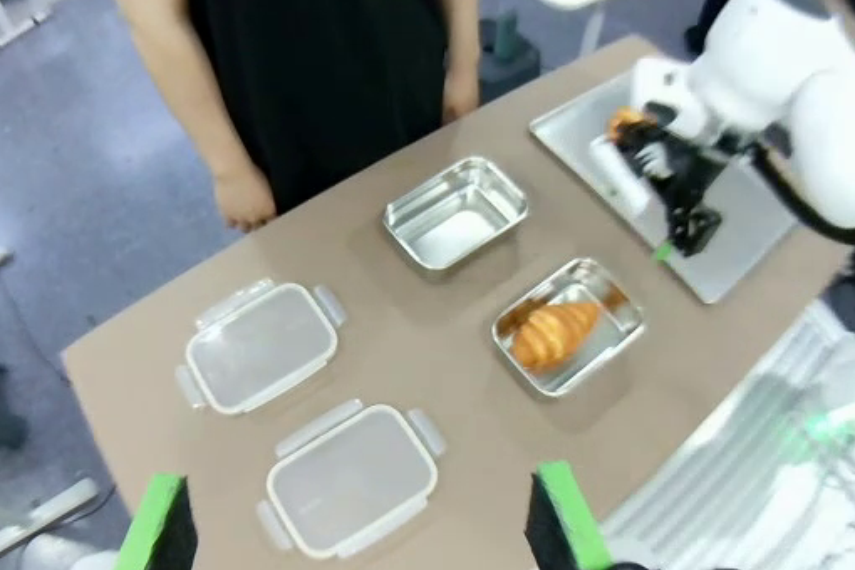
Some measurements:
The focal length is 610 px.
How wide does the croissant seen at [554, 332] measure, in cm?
7.6 centimeters
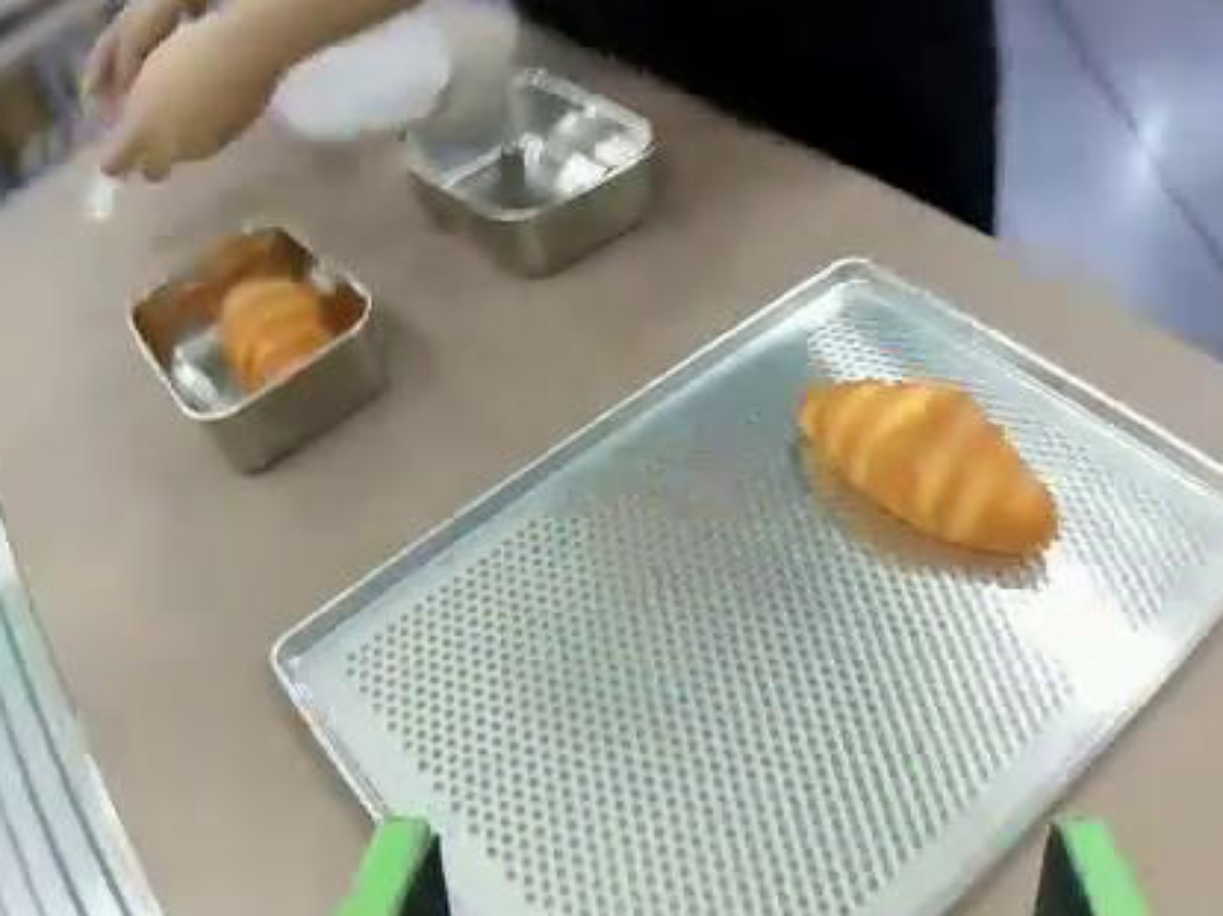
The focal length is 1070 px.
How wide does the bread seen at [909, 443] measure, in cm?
6.4 centimeters
